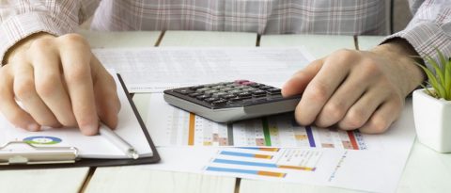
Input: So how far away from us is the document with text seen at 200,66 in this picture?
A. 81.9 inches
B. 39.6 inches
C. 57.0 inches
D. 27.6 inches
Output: C.
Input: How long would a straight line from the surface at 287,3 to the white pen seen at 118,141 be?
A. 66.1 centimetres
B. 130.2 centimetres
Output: A.
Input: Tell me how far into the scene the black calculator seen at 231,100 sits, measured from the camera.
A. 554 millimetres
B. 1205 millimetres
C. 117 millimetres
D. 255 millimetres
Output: B.
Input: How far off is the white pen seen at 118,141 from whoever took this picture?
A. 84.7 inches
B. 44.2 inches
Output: B.
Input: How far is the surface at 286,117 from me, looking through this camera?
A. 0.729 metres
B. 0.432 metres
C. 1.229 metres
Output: C.
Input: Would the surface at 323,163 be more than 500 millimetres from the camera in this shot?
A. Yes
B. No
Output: A.
